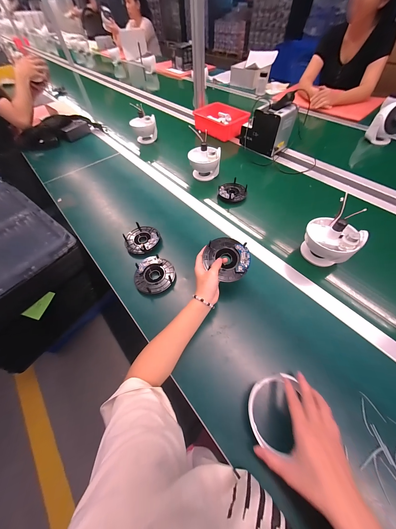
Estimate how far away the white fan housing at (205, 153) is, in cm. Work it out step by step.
Edge pixels: (206, 131), (204, 181)
Actual size: about 19.1 cm
Size in the image = sqrt((206 - 204)^2 + (181 - 131)^2) = 50 px
Focal length: about 180 px
Distance from the camera = focal length * actual size / size in the image = 180 * 19.1 / 50 = 68.8 cm
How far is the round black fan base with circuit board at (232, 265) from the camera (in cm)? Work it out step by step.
Edge pixels: (202, 259), (250, 259)
Actual size: about 10.6 cm
Size in the image = 250 - 202 = 48 px
Distance from the camera = focal length * actual size / size in the image = 180 * 10.6 / 48 = 39.8 cm
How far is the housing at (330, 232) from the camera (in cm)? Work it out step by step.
Edge pixels: (303, 258), (366, 209)
Actual size: about 19.5 cm
Size in the image = sqrt((366 - 303)^2 + (258 - 209)^2) = 80 px
Distance from the camera = focal length * actual size / size in the image = 180 * 19.5 / 80 = 43.9 cm
